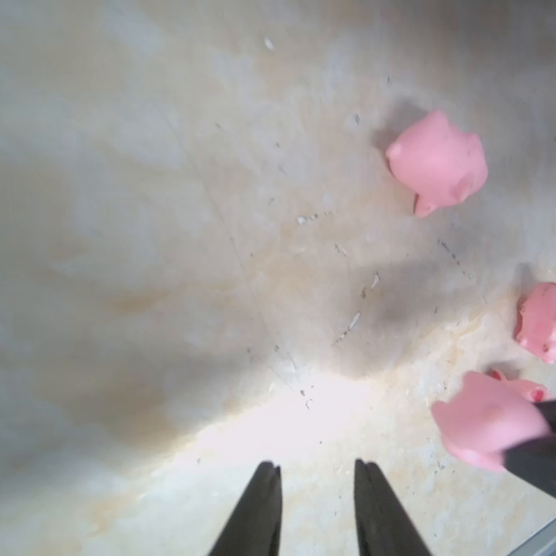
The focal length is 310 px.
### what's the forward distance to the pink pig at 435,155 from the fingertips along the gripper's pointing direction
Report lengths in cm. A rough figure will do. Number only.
8

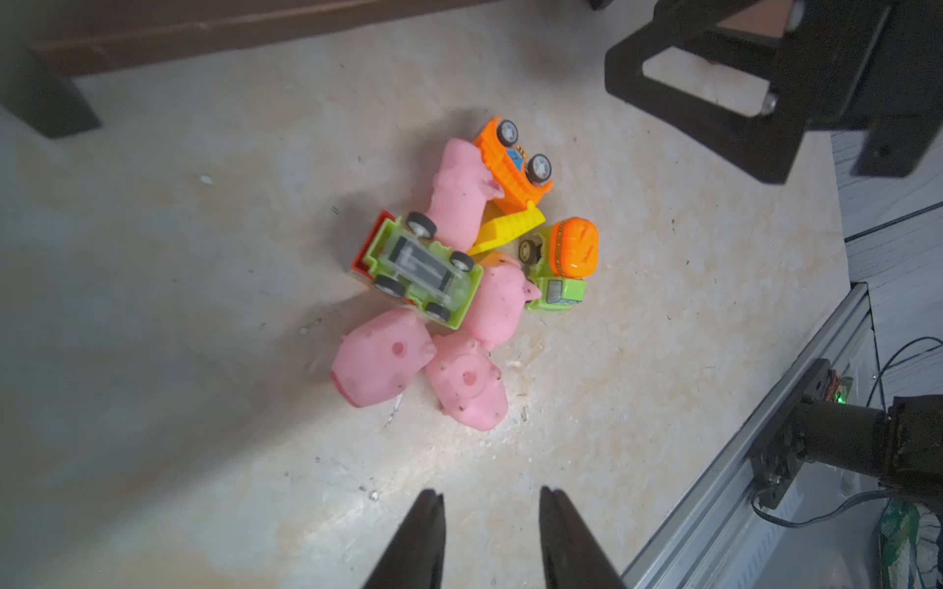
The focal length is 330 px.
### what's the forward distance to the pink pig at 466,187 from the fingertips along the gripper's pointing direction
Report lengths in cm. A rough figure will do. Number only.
9

